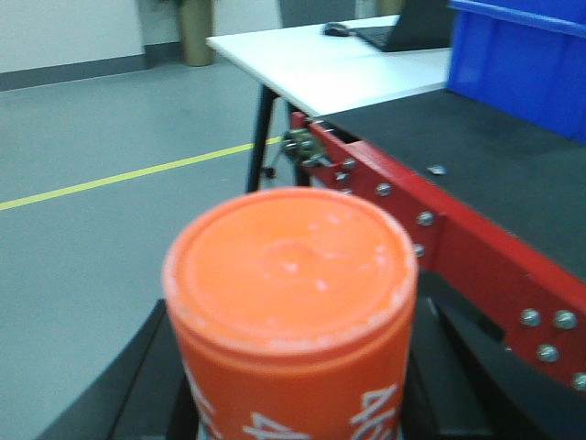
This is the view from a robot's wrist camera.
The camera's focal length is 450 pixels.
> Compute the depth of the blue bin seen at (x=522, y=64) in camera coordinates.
2.6 ft or so.
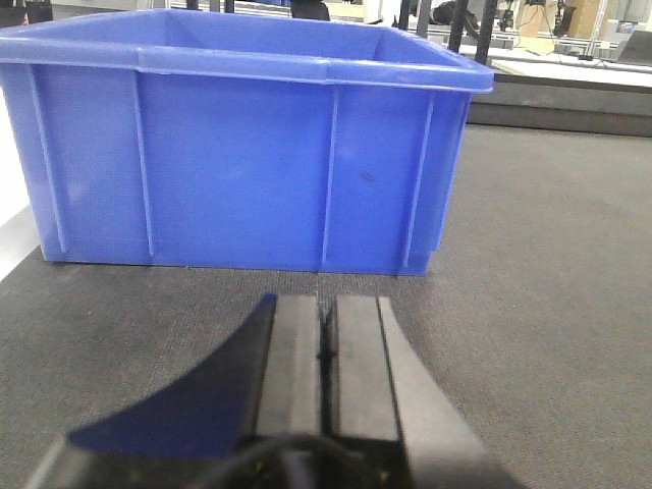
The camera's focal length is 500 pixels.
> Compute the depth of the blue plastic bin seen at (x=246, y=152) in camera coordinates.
1.2 ft or so.
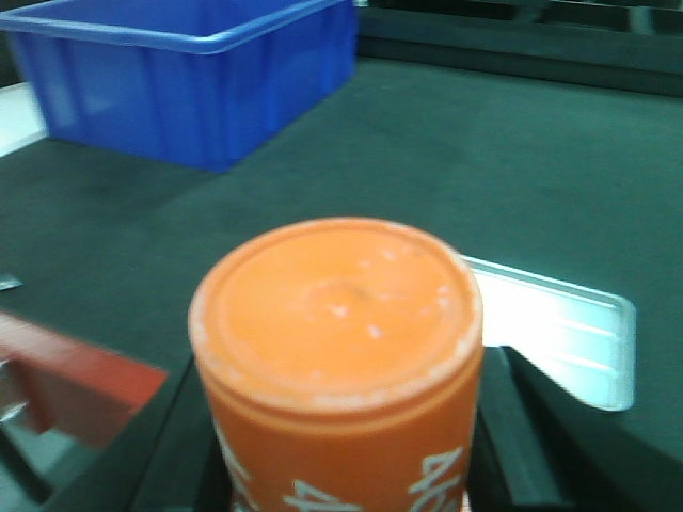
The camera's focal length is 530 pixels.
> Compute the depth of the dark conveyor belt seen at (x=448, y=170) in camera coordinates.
2.3 ft or so.
